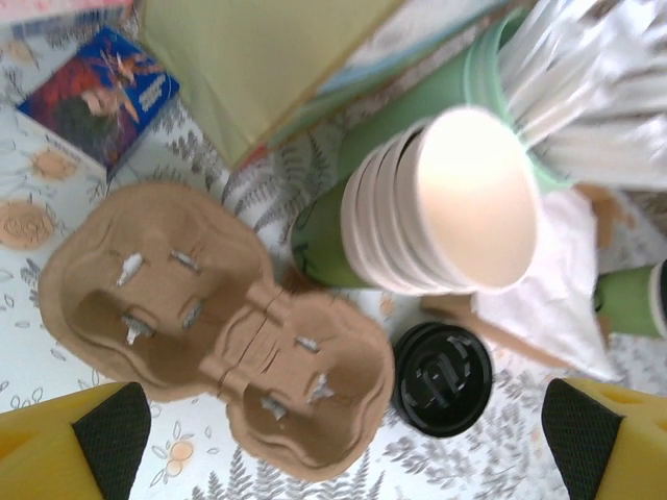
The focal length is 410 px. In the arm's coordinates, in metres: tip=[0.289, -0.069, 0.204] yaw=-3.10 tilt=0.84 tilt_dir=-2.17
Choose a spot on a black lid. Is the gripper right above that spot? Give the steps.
Black lid: pixel (443, 361)
Where the gripper would land: (182, 358)
Offset right in the image ≈ 0.208 m
Offset up in the image ≈ -0.013 m
Image right, in the arm's axes = (cos(yaw), sin(yaw)) = (cos(-3.10), sin(-3.10)) = (-0.999, -0.042)
Image up, in the arm's axes = (-sin(yaw), cos(yaw)) = (0.042, -0.999)
Move = offset right * image right + offset up * image up = 0.208 * (-0.999, -0.042) + (-0.013) * (0.042, -0.999) = (-0.208, 0.004) m
Goal = tip + move = (0.289, -0.069) + (-0.208, 0.004) = (0.081, -0.065) m
Distance to move = sqrt((-0.208)^2 + 0.004^2) = 0.208 m
Lined up (within 0.02 m)? 0.208 >= 0.02, so no
